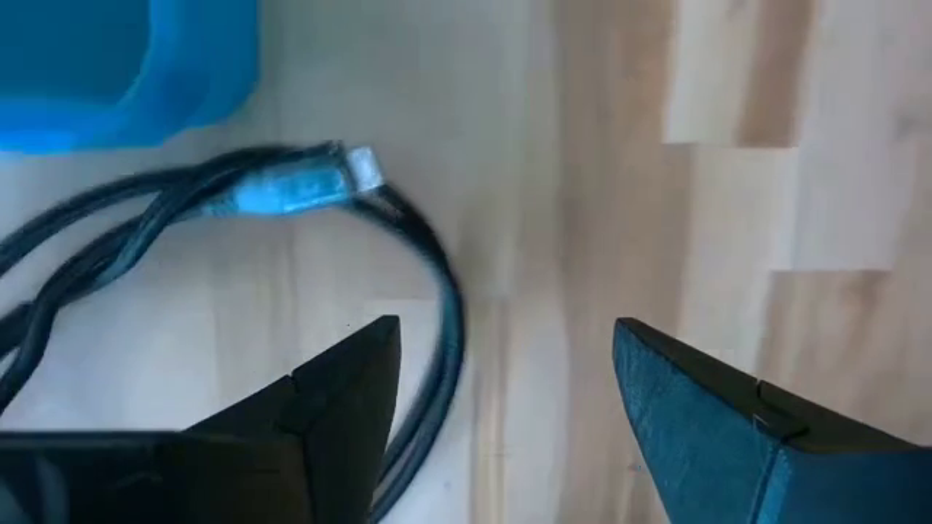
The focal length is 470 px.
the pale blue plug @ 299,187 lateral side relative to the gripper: Left.
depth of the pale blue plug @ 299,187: 4 inches.
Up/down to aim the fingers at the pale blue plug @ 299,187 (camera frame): Up.
